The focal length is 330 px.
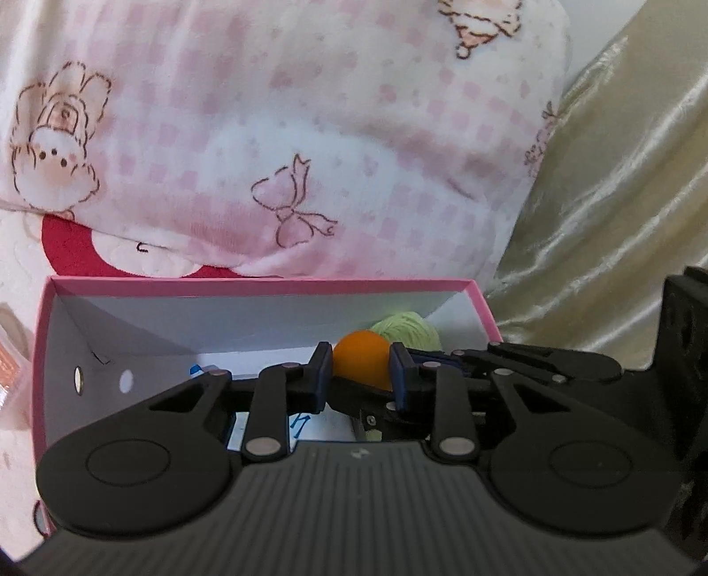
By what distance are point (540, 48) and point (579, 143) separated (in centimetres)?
35.4

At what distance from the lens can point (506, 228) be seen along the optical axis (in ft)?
1.11

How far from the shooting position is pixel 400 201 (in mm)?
260

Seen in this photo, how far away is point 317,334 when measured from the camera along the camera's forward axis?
244 mm

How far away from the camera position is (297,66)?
0.626 feet

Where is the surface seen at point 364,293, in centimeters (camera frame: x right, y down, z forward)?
(0.5, 1.3, 20.9)

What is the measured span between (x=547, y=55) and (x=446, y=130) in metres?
0.14

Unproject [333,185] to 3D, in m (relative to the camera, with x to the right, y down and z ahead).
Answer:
(-0.018, -0.064, 0.239)

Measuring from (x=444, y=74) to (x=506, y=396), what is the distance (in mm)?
233

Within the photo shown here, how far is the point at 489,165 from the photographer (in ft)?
0.88

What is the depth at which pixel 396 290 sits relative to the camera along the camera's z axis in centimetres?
22.0

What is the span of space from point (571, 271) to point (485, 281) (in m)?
0.29

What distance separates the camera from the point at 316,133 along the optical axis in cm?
22.3

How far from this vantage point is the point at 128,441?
5.3cm

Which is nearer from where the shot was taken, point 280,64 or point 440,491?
point 440,491

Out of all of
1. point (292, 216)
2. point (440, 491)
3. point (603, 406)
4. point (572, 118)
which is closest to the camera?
point (440, 491)

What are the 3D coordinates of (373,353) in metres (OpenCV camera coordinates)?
(0.007, 0.037, 0.150)

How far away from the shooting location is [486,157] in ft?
0.85

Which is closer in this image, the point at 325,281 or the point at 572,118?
the point at 325,281

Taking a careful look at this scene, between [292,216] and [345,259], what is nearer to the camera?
[292,216]

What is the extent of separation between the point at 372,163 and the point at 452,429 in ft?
0.70

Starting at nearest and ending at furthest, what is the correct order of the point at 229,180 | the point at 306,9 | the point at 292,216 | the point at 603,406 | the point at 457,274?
the point at 603,406, the point at 306,9, the point at 229,180, the point at 292,216, the point at 457,274

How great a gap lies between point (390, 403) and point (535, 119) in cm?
27.8
